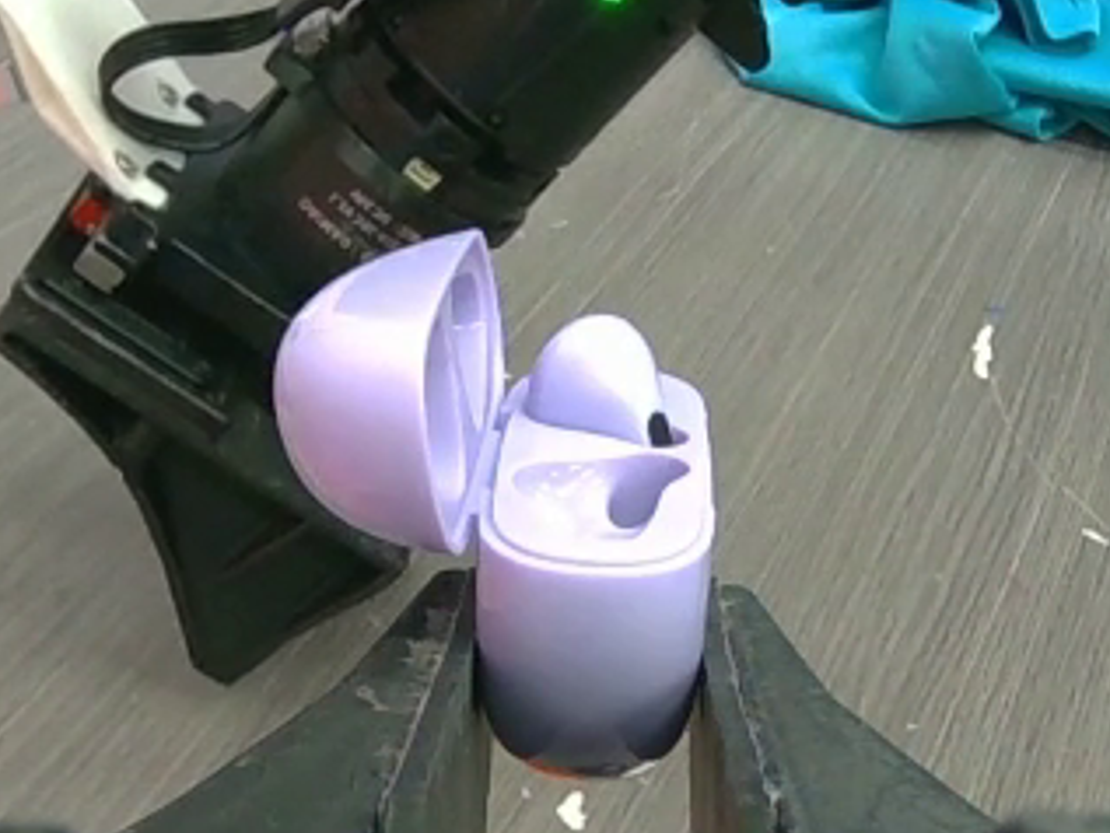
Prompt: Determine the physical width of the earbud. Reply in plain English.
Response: Around 0.013 meters across.

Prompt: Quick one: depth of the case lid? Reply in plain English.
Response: Roughly 0.110 meters.

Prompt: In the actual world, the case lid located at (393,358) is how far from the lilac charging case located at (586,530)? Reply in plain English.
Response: Around 0.021 meters.

